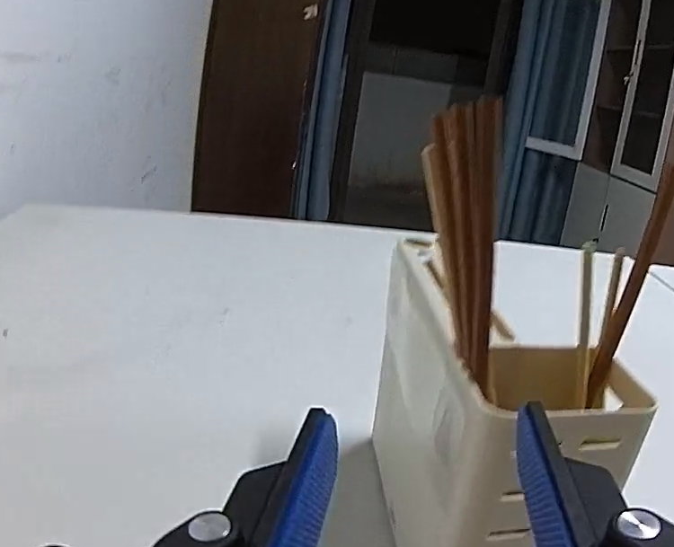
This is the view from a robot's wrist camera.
- camera-to-cream slotted utensil holder at <493, 480> distance (centimetres): 17.9
- depth to the white table at <80, 372> (centimetres): 44.4
- point <67, 527> z distance from camera (centimetres): 28.7
- point <438, 461> compared to point <133, 499>, nearer: point <438, 461>
- 3D dist the white table at <80, 372> to the cream slotted utensil holder at <493, 480> (centimetres): 38.7
- deeper object, point <600, 221> vs point <229, 338>: point <600, 221>
- point <558, 185> camera distance (centimetres): 277.8
